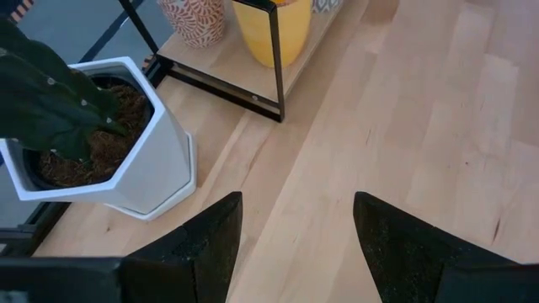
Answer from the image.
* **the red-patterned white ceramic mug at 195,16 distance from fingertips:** 31 centimetres.
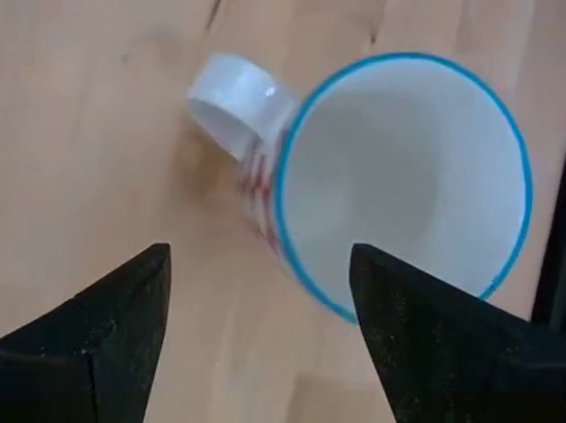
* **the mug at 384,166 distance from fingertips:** 15 centimetres.
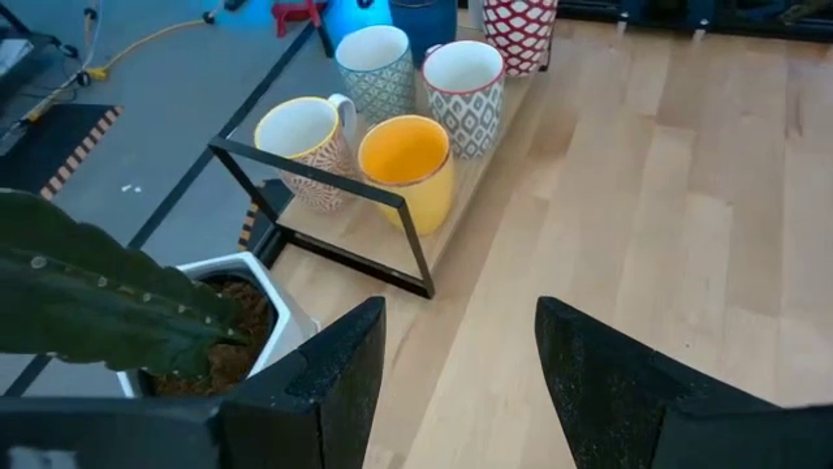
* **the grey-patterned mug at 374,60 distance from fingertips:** 44 centimetres.
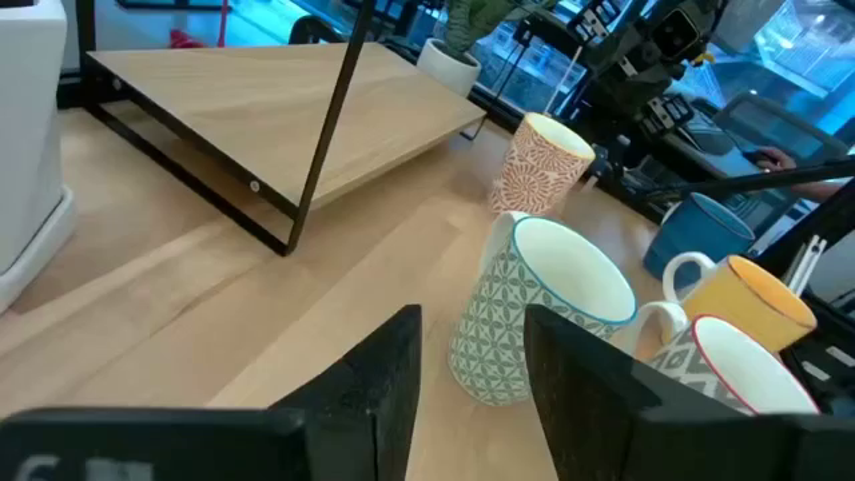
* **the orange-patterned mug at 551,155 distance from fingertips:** 36 centimetres.
